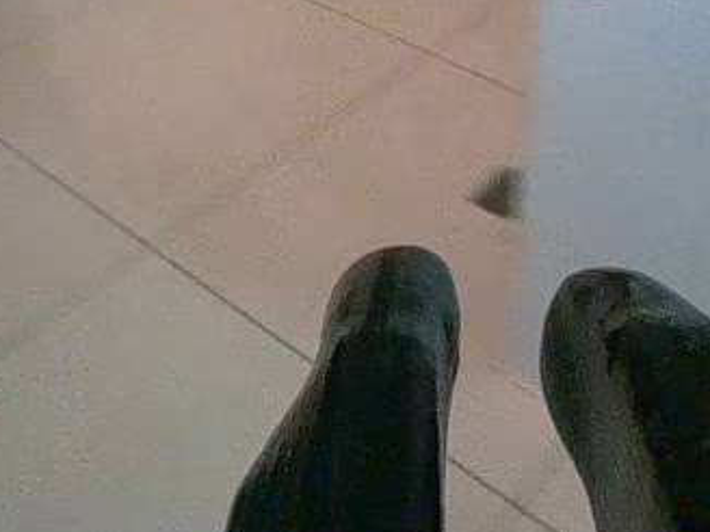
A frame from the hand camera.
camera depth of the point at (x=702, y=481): 0.061 m
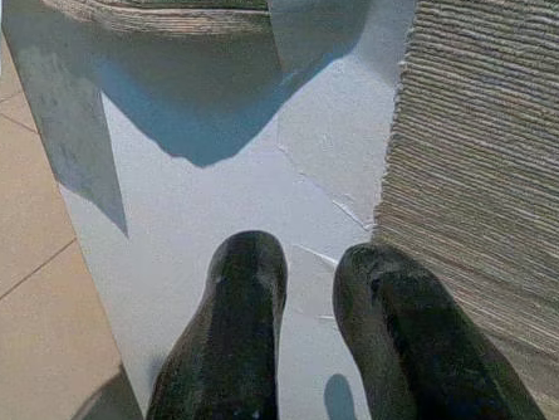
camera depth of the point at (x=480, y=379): 0.062 m
